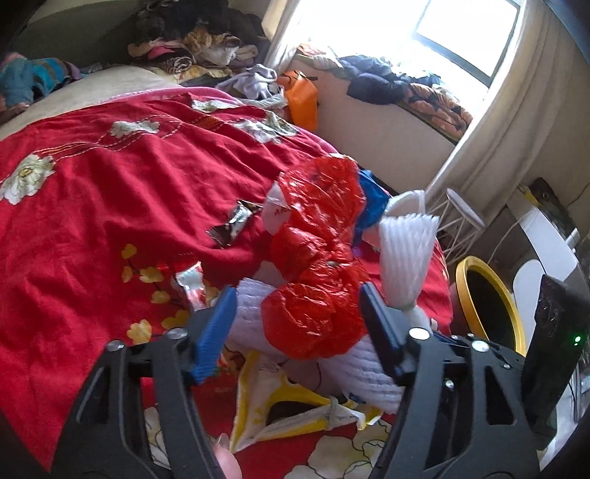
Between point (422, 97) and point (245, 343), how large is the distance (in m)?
1.625

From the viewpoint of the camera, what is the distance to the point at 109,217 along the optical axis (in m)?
0.160

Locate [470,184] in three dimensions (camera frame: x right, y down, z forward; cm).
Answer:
(111.6, -32.0, 110.2)

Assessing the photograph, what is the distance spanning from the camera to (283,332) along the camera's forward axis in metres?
0.106

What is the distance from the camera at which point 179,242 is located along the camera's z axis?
169 millimetres

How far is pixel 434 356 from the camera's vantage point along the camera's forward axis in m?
0.060

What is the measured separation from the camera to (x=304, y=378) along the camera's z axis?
0.142 meters

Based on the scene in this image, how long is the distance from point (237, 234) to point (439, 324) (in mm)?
273

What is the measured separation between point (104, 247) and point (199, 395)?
0.148m

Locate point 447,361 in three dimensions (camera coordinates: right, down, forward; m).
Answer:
(0.056, 0.046, 0.059)

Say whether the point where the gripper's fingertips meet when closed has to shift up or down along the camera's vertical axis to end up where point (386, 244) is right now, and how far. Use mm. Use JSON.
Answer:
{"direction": "up", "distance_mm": 27}

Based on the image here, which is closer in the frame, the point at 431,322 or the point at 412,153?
the point at 431,322

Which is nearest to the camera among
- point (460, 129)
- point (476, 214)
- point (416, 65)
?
point (476, 214)

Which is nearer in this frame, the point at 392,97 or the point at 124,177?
the point at 124,177

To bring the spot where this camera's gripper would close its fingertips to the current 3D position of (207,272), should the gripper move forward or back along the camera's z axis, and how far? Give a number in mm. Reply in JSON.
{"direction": "forward", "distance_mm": 46}

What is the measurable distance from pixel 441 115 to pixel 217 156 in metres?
1.457

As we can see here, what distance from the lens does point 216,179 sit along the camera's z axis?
0.261 m

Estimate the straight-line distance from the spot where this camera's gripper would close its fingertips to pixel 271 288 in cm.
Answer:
3.2

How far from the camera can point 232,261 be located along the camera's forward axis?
0.181m

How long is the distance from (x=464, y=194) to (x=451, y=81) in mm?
834

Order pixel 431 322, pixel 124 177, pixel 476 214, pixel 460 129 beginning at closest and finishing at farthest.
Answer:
pixel 124 177 < pixel 431 322 < pixel 476 214 < pixel 460 129

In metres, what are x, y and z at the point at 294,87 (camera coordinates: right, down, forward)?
(-0.003, -0.934, 1.226)

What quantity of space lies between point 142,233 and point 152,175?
0.093 meters

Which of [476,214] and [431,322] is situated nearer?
[431,322]

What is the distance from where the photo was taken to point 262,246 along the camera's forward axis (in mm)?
216

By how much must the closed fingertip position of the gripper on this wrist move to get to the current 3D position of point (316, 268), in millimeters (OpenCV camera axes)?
(12, -16, -7)

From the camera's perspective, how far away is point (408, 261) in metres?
0.153
